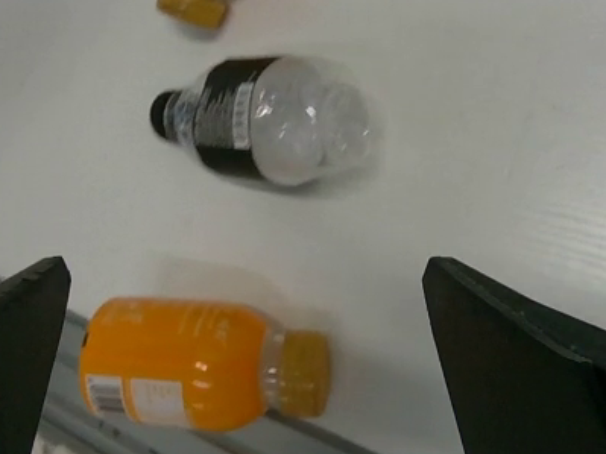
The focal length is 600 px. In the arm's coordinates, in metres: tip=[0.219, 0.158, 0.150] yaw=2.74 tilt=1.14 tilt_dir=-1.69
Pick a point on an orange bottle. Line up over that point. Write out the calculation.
Orange bottle: at (189, 363)
Spot straight below the gripper: (424, 286)
Error right in the image ≈ -0.092 m
Error up in the image ≈ -0.034 m
Image right, in the arm's axes = (cos(yaw), sin(yaw)) = (cos(2.74), sin(2.74)) = (-0.920, 0.391)
Image up, in the arm's axes = (-sin(yaw), cos(yaw)) = (-0.391, -0.920)
Move = error right * image right + error up * image up = -0.092 * (-0.920, 0.391) + (-0.034) * (-0.391, -0.920) = (0.098, -0.005) m
Target = tip + move = (0.219, 0.158) + (0.098, -0.005) = (0.317, 0.153) m
Distance to move = sqrt(0.098^2 + (-0.005)^2) = 0.098 m
Lined up to begin with (within 0.02 m)? 0.098 >= 0.02, so no
